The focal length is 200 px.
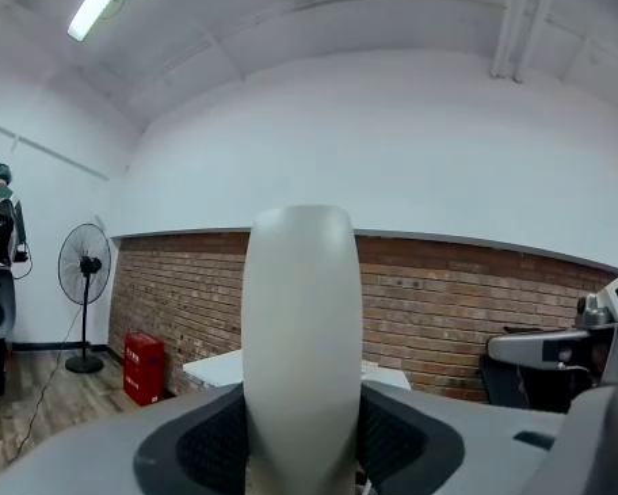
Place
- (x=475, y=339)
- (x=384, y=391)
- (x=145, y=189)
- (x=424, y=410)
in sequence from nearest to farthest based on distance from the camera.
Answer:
(x=424, y=410) < (x=384, y=391) < (x=475, y=339) < (x=145, y=189)

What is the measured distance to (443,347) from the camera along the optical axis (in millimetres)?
853

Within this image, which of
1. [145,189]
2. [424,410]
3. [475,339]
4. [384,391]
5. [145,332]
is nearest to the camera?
[424,410]

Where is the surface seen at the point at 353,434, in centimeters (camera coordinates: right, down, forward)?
(2.3, 8.7, 7.2)

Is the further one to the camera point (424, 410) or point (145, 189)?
point (145, 189)

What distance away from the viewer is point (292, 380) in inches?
2.79

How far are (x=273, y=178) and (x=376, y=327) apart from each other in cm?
105.9

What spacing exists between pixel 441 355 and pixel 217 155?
6.579 feet

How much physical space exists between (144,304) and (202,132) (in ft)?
5.650

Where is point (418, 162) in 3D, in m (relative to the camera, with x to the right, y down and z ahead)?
(0.583, -0.473, 1.031)

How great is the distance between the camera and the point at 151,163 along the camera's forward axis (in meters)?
1.911

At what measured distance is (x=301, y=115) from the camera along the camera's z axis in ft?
4.502

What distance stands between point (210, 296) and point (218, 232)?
46.3cm

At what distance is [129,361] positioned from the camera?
3.642 feet

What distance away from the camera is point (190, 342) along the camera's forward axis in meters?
1.276

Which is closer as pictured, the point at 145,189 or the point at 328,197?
the point at 328,197

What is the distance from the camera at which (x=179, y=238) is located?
5.268ft

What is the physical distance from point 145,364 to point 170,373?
25.6cm

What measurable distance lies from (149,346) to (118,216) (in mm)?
1728

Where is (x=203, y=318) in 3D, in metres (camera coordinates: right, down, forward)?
(-0.757, 0.491, 1.297)

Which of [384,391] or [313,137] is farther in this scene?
[313,137]

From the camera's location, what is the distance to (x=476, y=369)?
0.765 meters

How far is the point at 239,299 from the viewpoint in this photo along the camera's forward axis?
1.256 m
